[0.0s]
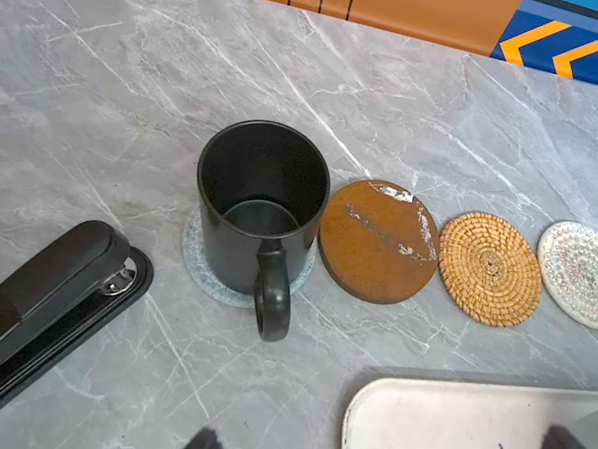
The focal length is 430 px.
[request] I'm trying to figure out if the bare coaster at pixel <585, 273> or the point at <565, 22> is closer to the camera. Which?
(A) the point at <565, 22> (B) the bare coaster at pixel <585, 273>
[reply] B
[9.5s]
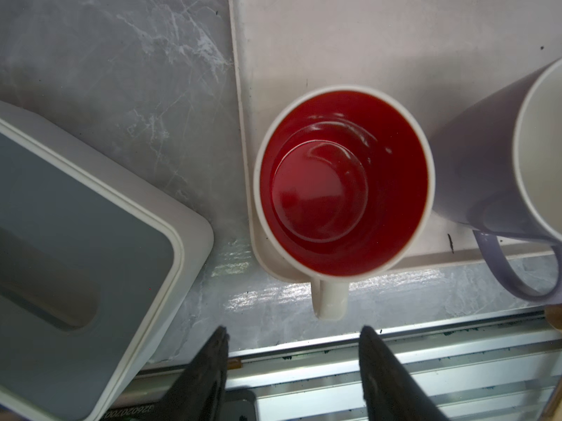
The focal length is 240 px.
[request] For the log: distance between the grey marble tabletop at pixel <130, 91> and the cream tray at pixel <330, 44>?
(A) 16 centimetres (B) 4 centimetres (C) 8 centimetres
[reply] A
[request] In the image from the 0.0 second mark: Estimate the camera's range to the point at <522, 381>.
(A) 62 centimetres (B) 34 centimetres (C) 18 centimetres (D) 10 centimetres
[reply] B
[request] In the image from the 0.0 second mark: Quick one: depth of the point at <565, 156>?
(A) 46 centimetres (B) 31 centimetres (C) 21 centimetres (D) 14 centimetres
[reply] A
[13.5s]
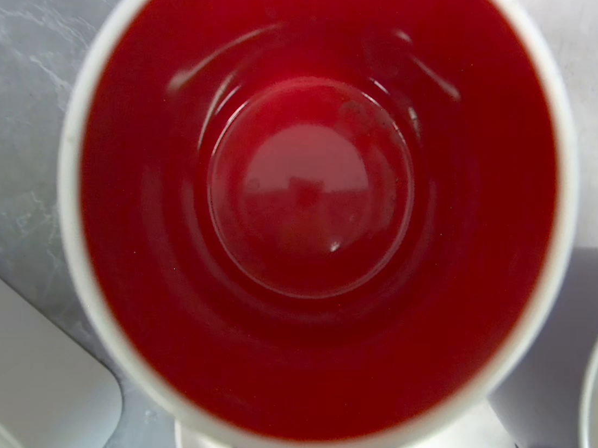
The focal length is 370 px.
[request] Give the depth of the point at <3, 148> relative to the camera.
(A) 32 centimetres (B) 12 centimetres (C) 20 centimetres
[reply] C
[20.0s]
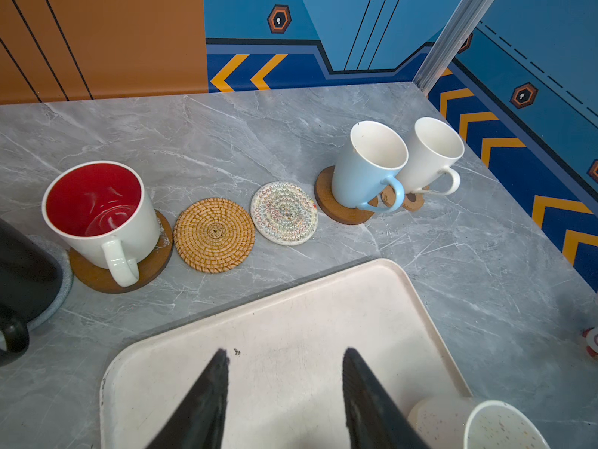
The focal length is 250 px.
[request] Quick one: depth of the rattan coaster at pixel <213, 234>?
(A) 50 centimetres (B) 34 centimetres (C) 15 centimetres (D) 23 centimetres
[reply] B
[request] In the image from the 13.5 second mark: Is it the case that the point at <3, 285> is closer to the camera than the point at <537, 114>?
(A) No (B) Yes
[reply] A
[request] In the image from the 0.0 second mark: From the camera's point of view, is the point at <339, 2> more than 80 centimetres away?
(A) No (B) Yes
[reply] A
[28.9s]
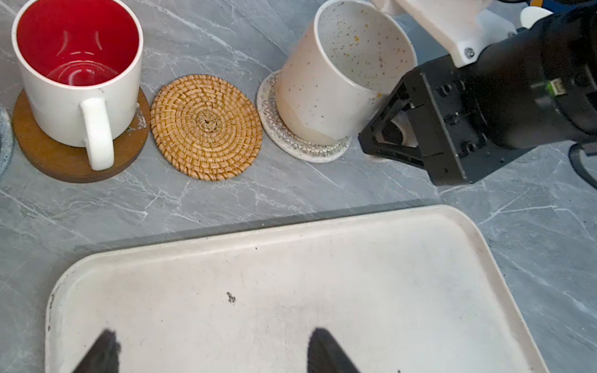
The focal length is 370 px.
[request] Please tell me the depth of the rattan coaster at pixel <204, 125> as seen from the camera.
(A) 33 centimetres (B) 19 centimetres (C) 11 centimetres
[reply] A
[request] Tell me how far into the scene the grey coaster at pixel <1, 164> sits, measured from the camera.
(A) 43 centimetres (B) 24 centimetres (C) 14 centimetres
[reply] B
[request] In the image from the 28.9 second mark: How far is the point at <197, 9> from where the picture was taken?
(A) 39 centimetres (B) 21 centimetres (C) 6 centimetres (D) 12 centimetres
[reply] A
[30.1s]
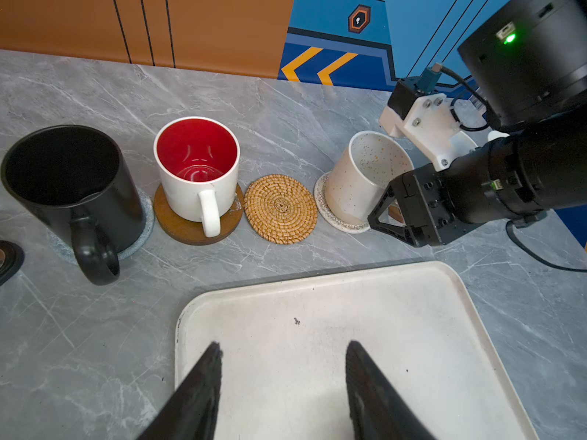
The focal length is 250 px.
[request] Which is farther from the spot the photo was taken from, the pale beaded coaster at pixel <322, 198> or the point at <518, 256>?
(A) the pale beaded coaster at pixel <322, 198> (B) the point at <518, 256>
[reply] B
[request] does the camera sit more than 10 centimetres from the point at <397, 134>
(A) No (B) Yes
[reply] B
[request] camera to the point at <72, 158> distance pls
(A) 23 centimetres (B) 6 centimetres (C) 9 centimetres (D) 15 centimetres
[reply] A
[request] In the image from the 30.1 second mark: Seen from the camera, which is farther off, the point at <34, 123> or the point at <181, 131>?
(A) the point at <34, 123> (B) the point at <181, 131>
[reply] A
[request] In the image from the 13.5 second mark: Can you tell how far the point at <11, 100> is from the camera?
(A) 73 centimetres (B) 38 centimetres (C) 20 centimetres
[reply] C
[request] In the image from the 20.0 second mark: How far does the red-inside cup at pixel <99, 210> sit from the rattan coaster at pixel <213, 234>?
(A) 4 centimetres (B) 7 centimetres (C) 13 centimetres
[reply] C
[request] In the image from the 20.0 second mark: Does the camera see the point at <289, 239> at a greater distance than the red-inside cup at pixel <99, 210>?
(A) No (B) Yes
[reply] B
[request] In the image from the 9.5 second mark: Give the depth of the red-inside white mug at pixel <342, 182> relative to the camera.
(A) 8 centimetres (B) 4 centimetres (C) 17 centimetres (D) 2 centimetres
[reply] C
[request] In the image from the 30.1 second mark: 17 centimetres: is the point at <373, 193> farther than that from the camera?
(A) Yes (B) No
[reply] A
